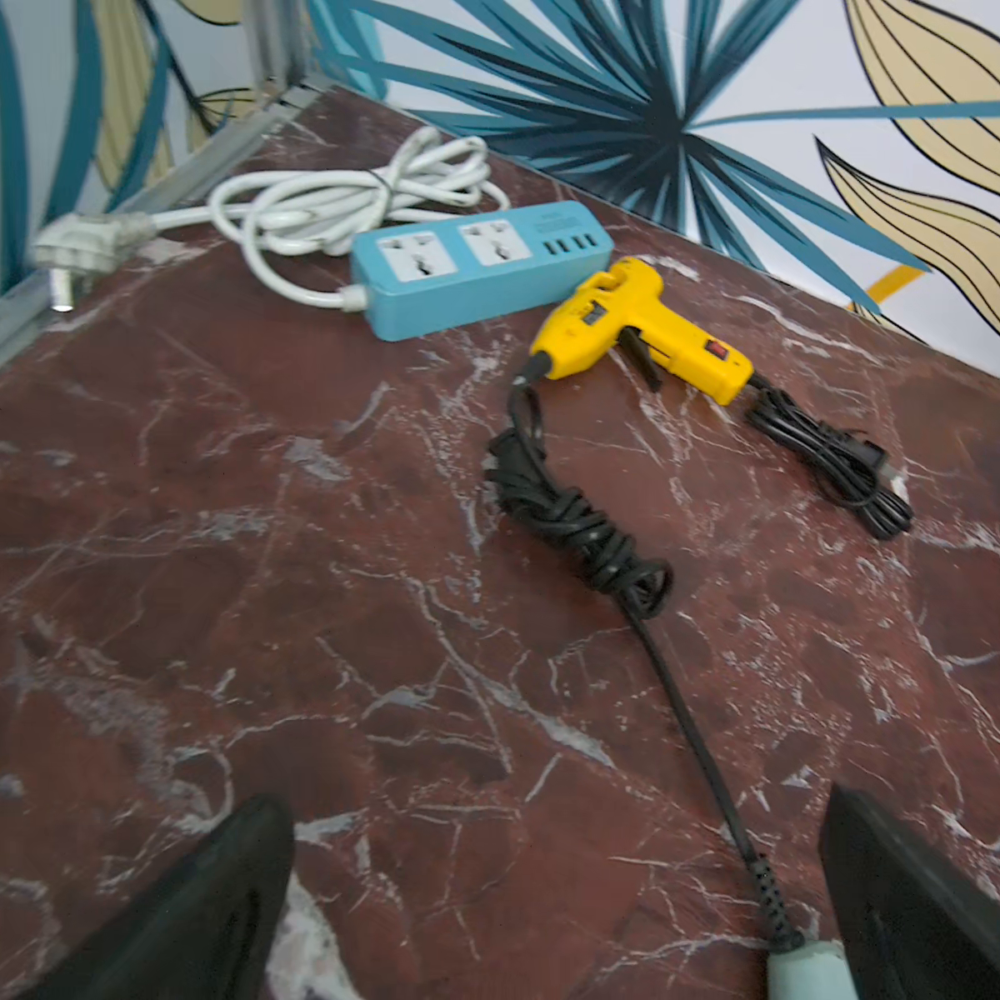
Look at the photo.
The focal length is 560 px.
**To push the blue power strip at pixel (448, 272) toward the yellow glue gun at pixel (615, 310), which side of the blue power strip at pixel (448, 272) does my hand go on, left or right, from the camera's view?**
Left.

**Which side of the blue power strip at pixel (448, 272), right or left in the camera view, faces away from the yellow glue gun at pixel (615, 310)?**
Left.

